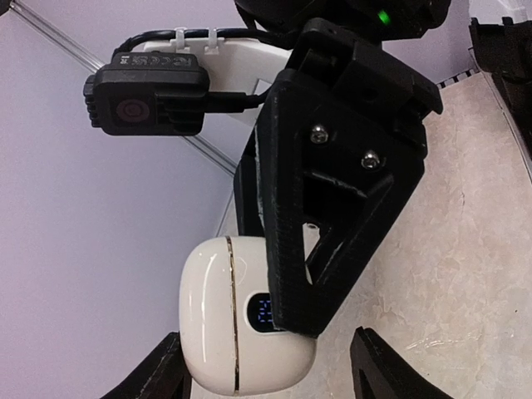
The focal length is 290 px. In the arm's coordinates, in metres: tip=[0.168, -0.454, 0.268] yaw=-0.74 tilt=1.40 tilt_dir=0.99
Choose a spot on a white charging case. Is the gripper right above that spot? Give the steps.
White charging case: pixel (237, 357)
Going straight down, the gripper lands at: (270, 345)
Gap right in the image ~ -0.002 m
Gap up in the image ~ -0.008 m
Image right, in the arm's axes = (cos(yaw), sin(yaw)) = (cos(-0.74), sin(-0.74)) = (0.738, -0.674)
Image up, in the arm's axes = (-sin(yaw), cos(yaw)) = (0.674, 0.738)
Move = gap right * image right + gap up * image up = -0.002 * (0.738, -0.674) + (-0.008) * (0.674, 0.738) = (-0.007, -0.005) m
New position = tip + move = (0.168, -0.454) + (-0.007, -0.005) = (0.161, -0.459) m
Distance to move = sqrt((-0.007)**2 + (-0.005)**2) = 0.009 m
Lined up (within 0.02 m)? 0.009 < 0.02, so yes
